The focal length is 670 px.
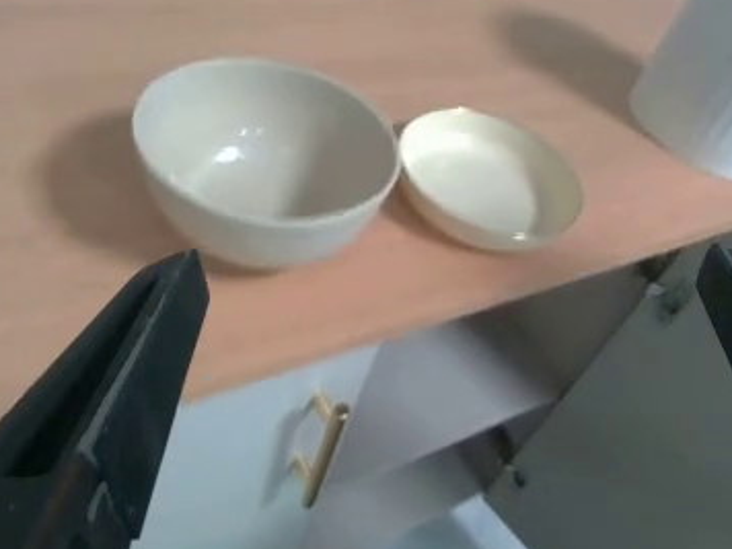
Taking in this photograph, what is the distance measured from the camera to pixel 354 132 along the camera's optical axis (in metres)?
0.410

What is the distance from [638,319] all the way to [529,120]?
27.2 cm

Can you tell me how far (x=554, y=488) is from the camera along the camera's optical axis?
89.2cm

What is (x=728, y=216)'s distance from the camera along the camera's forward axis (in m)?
0.552

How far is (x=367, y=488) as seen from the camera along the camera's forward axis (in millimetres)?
992

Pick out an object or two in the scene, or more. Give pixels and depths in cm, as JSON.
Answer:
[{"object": "deeper bowl", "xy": [266, 157], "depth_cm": 43.7}]

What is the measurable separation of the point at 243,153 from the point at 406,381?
447 mm

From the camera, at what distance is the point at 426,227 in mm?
441

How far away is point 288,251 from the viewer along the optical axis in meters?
0.333

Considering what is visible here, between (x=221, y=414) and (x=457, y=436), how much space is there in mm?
435

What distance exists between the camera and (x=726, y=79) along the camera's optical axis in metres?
0.548

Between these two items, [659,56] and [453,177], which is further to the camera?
[659,56]

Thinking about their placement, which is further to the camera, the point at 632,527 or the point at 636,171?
the point at 632,527

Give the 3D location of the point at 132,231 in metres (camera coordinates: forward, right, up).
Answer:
(0.376, -0.127, 0.023)

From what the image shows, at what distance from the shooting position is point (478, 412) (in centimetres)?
79.7

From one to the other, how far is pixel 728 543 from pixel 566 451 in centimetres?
21.8

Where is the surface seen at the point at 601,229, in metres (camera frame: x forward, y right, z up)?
(0.489, 0.175, 0.033)

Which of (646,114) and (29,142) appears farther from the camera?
(646,114)
